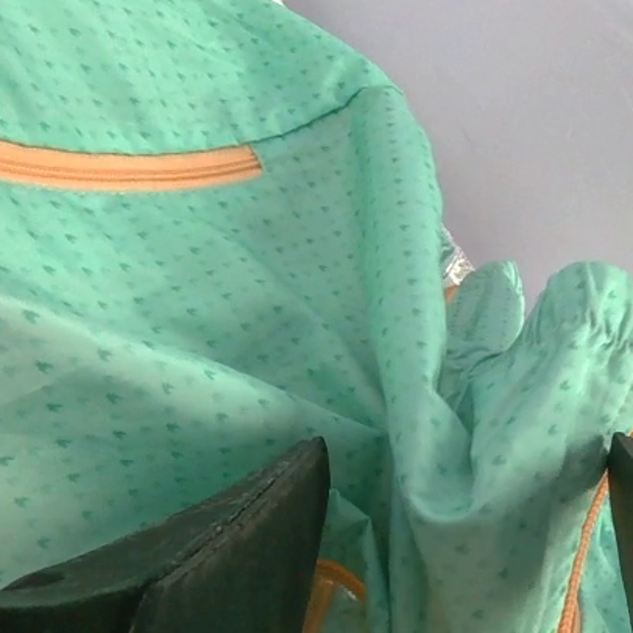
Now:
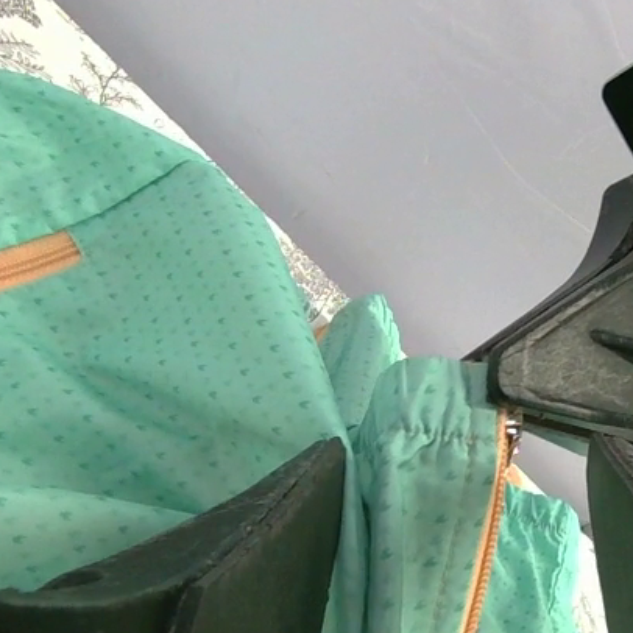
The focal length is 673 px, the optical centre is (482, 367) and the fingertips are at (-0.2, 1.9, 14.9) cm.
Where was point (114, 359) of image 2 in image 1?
[295, 263]
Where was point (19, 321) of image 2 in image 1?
[207, 218]
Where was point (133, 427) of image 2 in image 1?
[318, 324]
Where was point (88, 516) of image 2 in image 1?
[280, 409]
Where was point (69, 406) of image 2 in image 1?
[260, 295]
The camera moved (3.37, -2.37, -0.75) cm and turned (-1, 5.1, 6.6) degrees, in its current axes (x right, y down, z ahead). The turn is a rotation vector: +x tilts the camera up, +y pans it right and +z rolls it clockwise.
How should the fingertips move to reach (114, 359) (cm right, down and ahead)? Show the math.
Match in image 1: (295, 263)
Lens distortion: small
Without the rotation = (295, 263) rotated by (1, -5.1, -6.6) degrees = (216, 274)
Disparity in x = 216 - 114 = 102 px
Pixels from centre = 216 - 482 = -266 px
Depth = (focal length * move right - pixels from centre * move ahead) / disparity = (673 * 3.37 - (-266) * (-0.75)) / 102 = (2268.01 - 199.5) / 102 = 2068.51 / 102 = 20.3 cm
Right of the camera = (x - centre x) * depth / focal length = (114 - 482) * 20.3 / 673 = -11.1 cm
Down from the camera = (y - centre y) * depth / focal length = (359 - 367) * 20.3 / 673 = -0.2 cm
From the fingertips = (right, down, depth) - fingertips = (-11.1, -0.2, 20.3) - (-0.2, 1.9, 14.9) = (-10.9, -2.1, 5.4) cm
Between the fingers? no
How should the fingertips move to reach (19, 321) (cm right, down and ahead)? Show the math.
Match in image 1: (207, 218)
Lens distortion: small
Without the rotation = (207, 218) rotated by (1, -5.1, -6.6) degrees = (116, 237)
Disparity in x = 116 - 19 = 97 px
Pixels from centre = 116 - 482 = -366 px
Depth = (focal length * move right - pixels from centre * move ahead) / disparity = (673 * 3.37 - (-366) * (-0.75)) / 97 = (2268.01 - 274.5) / 97 = 1993.51 / 97 = 20.6 cm
Right of the camera ~ -14.4 cm
Down from the camera ~ -1.4 cm
From the fingertips = (right, down, depth) - fingertips = (-14.4, -1.4, 20.6) - (-0.2, 1.9, 14.9) = (-14.2, -3.3, 5.7) cm
Between the fingers? no
